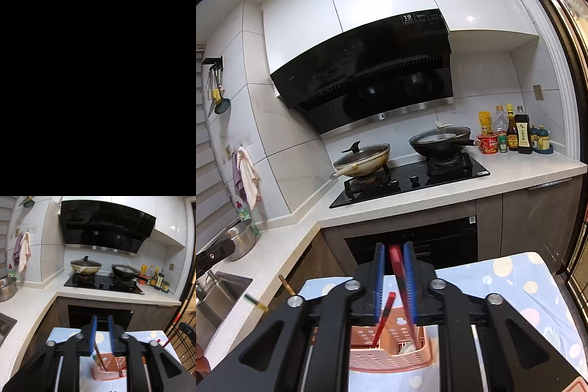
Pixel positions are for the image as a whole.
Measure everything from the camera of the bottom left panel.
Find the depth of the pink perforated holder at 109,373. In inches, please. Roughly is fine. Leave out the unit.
7
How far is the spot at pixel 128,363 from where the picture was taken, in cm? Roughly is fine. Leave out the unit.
5
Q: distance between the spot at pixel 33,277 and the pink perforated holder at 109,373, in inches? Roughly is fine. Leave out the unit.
31
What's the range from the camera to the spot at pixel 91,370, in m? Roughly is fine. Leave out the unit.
0.27
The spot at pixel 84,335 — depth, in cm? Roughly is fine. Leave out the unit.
8
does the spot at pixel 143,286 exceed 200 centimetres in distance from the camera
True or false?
false
